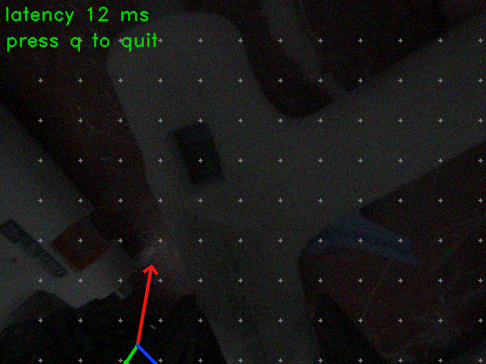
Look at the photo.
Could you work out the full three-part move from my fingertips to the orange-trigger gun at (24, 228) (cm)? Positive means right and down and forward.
(-9.4, -3.5, +0.6)
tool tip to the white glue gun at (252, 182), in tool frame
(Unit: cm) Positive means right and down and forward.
(-0.1, -6.2, -0.9)
